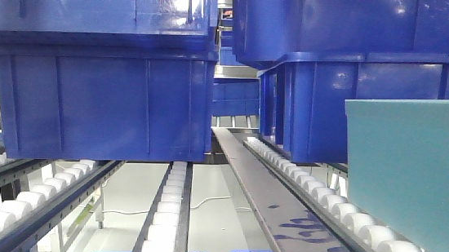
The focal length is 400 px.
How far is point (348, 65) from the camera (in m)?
0.610
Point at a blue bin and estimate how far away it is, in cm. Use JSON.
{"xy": [76, 102], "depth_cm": 61.3}
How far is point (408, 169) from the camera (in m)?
0.304
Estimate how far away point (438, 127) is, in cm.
26.3
